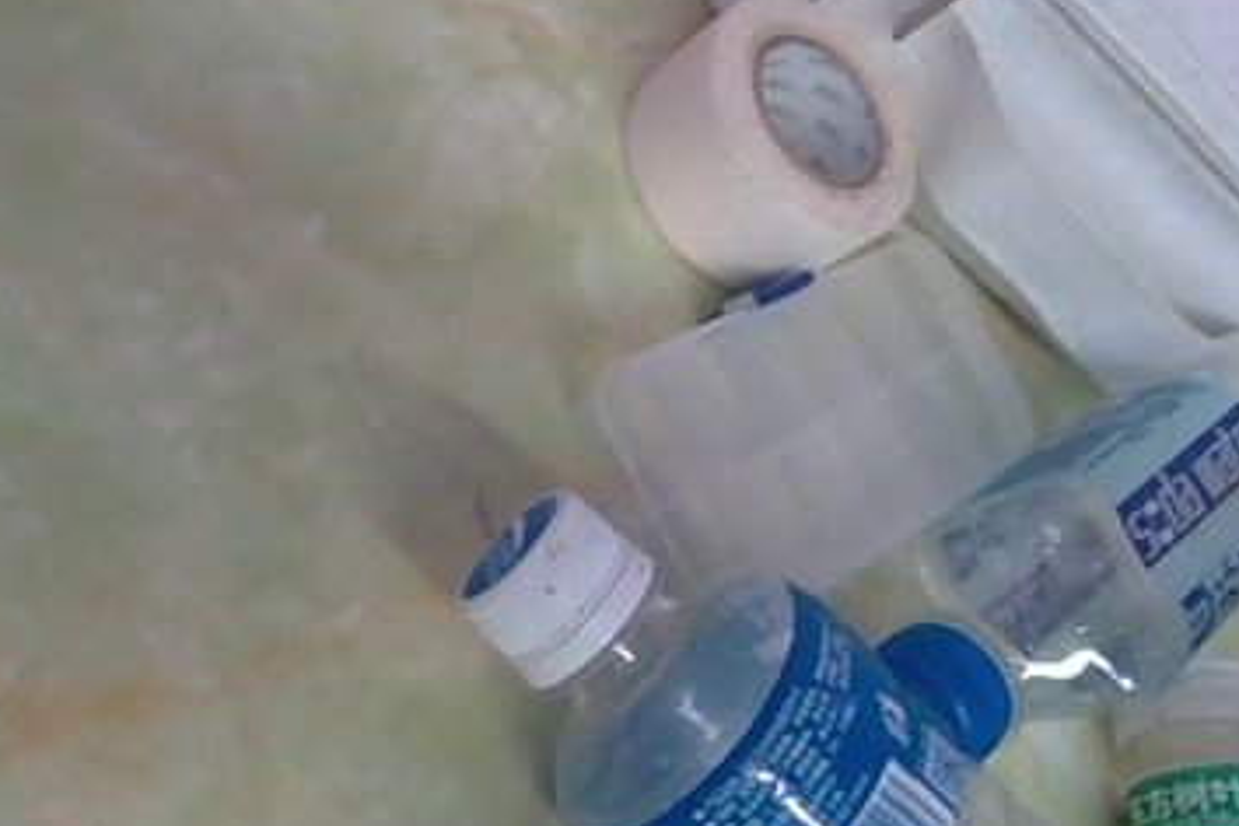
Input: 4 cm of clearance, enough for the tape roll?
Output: no
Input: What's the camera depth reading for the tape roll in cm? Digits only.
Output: 32.0
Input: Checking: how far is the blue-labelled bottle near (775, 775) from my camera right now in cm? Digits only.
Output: 22.7
